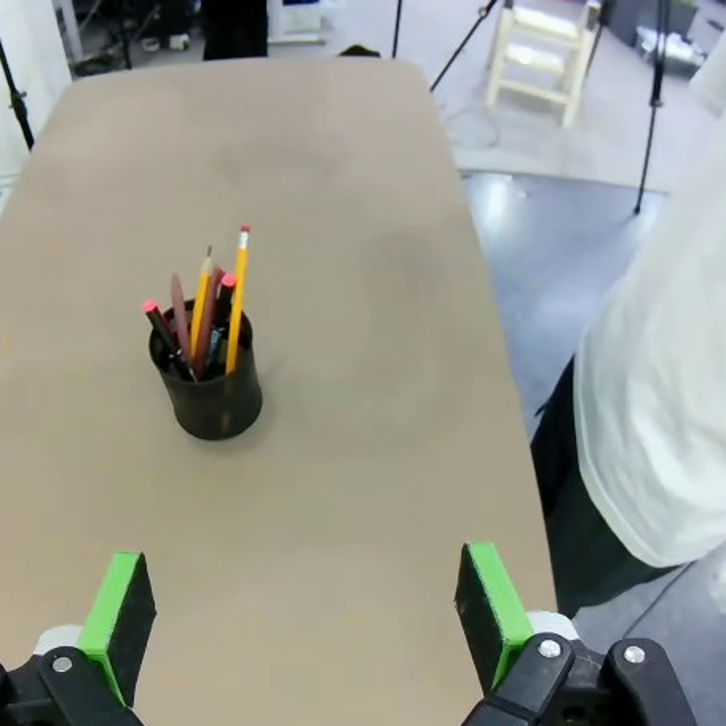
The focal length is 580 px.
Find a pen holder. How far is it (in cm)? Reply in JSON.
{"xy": [216, 407], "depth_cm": 46.4}
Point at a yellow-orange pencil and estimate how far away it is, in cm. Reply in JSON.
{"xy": [243, 246], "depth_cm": 42.9}
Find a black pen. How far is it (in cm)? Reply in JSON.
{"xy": [152, 310], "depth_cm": 43.9}
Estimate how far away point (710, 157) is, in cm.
39.4
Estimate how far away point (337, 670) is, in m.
0.408
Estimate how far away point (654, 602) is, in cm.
122.9
